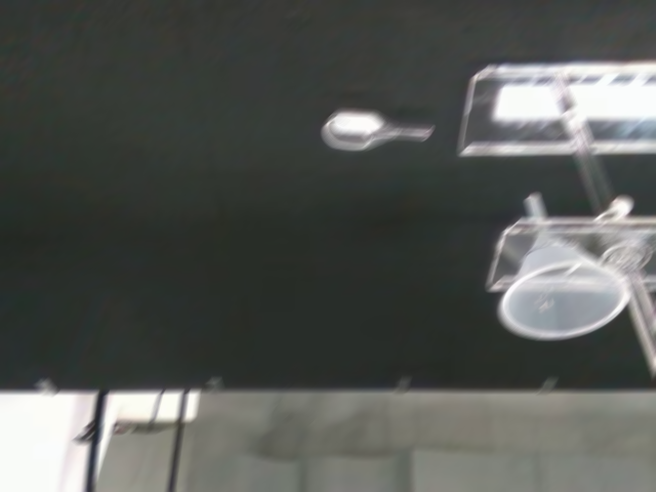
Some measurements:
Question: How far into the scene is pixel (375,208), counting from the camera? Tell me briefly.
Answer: The depth of pixel (375,208) is 71.2 cm.

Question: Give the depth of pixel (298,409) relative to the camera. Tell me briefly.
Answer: The photo places pixel (298,409) at a depth of 141.2 cm.

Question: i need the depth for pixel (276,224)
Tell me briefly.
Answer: The depth of pixel (276,224) is 73.8 cm.

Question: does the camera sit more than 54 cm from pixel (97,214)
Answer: yes

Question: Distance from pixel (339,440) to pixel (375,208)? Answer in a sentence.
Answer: The vector from pixel (375,208) to pixel (339,440) has a length of 79.6 cm.

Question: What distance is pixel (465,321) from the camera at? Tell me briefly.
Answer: Measured from the camera, pixel (465,321) is 88.3 cm away.

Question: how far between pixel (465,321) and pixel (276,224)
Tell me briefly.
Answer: The 3D distance between pixel (465,321) and pixel (276,224) comes to 32.2 cm.

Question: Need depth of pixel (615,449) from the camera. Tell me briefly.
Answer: The distance between the lens and pixel (615,449) is 131.7 cm.

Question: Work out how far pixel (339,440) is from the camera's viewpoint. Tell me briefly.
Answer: Pixel (339,440) is at a depth of 135.8 cm.

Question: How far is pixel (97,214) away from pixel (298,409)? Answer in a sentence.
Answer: The actual distance between pixel (97,214) and pixel (298,409) is close to 81.7 cm.

